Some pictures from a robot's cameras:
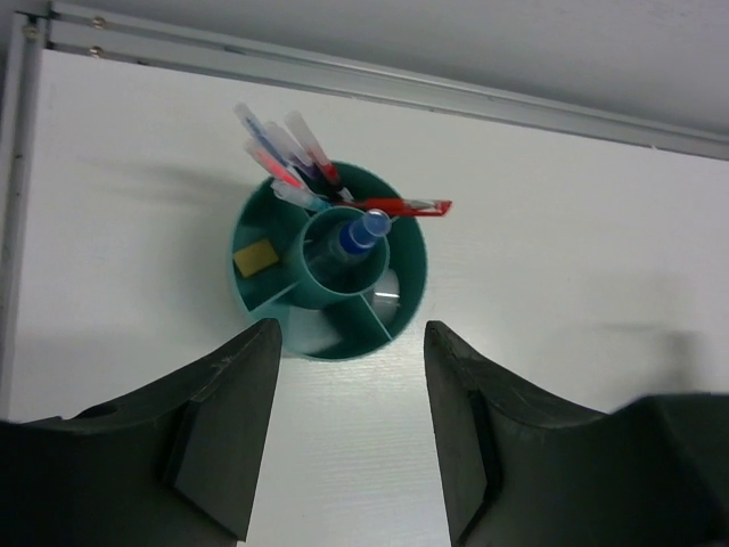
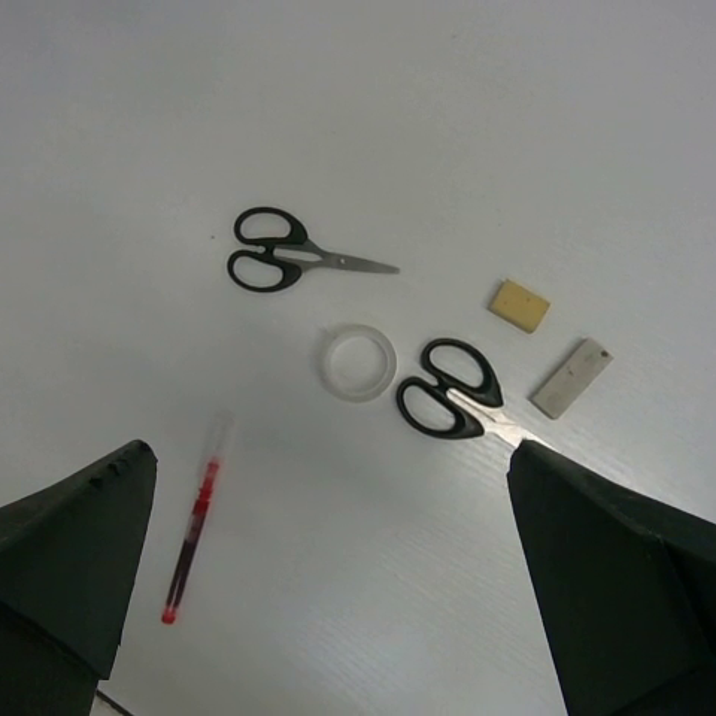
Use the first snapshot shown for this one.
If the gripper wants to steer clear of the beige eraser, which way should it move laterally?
right

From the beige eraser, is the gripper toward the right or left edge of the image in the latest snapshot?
left

